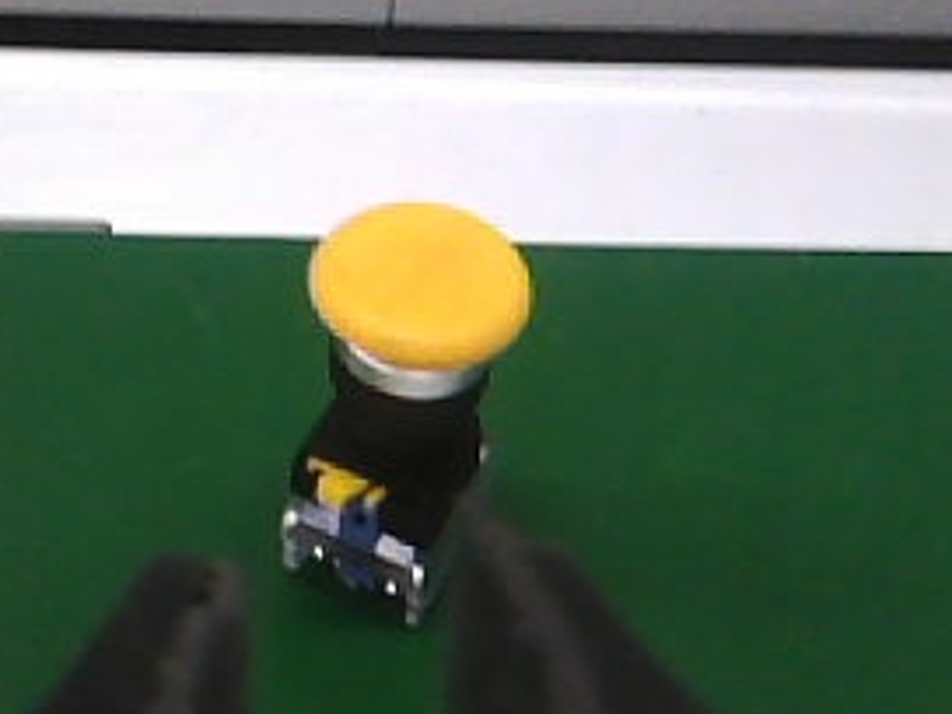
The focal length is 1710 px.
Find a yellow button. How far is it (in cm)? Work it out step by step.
Location: (414, 281)
Edges: (309, 287), (530, 287)
Size in pixels = 530 - 309 = 221 px
Physical size: about 3.9 cm
Depth = focal length * physical size / size in pixels = 1710 * 3.9 / 221 = 30.2 cm
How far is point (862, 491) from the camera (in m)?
0.362
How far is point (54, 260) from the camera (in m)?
0.396
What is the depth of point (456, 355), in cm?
29.7
